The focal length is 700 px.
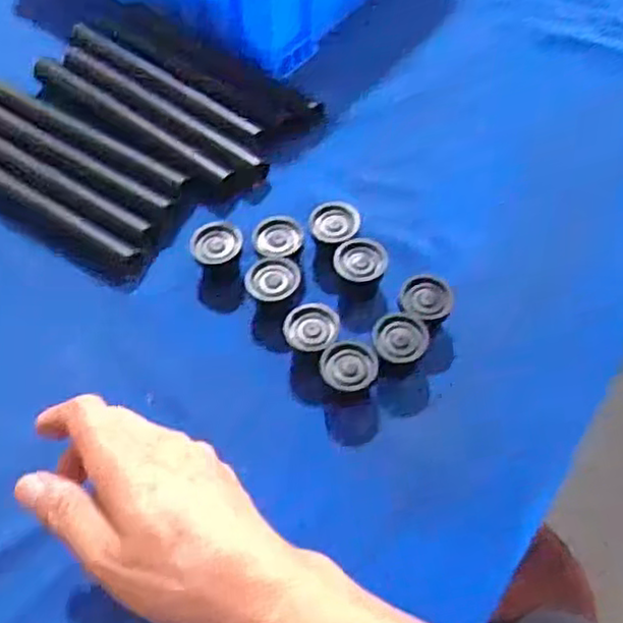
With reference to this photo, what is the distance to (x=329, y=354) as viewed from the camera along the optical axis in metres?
0.447

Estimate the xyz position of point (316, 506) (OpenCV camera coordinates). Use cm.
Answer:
(0.3, 12.5, 44.9)

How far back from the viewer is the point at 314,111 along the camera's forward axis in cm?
57.0

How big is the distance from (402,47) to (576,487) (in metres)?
1.076

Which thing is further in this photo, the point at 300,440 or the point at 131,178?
the point at 131,178

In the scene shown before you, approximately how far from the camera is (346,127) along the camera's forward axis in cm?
58.5

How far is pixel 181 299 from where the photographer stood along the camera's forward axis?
0.506m

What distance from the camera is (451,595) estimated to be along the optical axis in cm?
40.2

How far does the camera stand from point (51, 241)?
0.524 m

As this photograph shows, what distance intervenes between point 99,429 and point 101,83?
373 mm

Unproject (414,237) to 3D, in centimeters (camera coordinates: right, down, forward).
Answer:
(7.6, -5.5, 52.3)

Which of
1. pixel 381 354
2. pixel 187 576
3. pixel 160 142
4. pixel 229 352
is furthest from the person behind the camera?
pixel 160 142

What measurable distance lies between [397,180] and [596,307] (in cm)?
17.8

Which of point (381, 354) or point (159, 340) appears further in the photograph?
point (159, 340)

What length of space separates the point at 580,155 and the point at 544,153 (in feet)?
0.087

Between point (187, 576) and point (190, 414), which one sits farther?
point (190, 414)

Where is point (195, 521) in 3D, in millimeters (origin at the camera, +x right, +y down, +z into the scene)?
(-50, 91, 302)

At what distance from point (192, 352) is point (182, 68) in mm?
264

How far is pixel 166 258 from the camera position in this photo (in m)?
0.514

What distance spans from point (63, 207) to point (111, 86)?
12.5 cm

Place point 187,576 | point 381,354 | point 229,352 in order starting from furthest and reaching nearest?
point 229,352 → point 381,354 → point 187,576

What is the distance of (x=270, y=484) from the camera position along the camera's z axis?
1.492 feet

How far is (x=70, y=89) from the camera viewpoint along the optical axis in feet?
1.929
